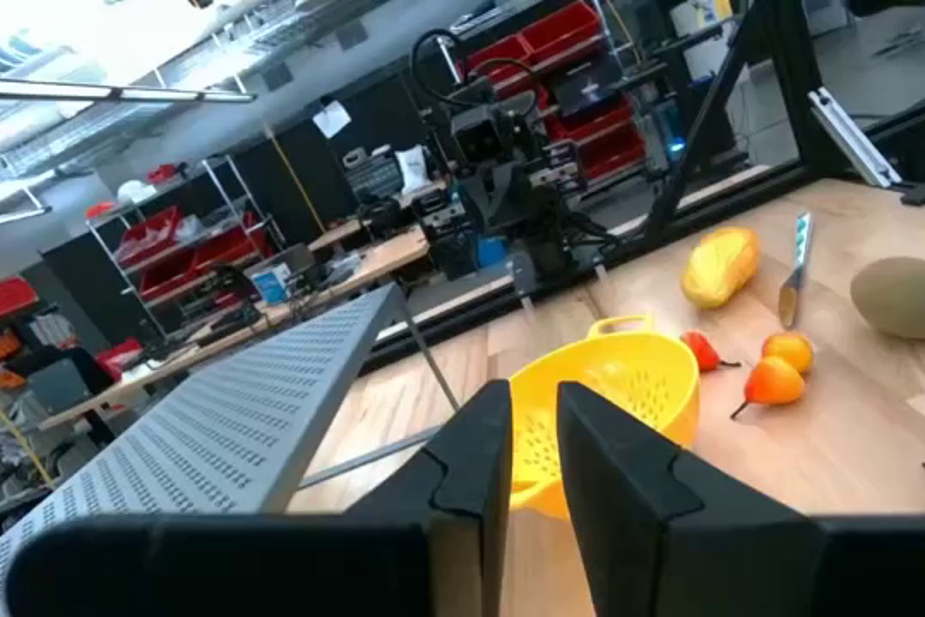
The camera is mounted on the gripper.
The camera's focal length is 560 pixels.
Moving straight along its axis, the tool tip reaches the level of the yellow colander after 0.257m.
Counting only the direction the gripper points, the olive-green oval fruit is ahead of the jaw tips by 0.233m.
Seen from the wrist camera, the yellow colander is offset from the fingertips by 0.094m to the right.
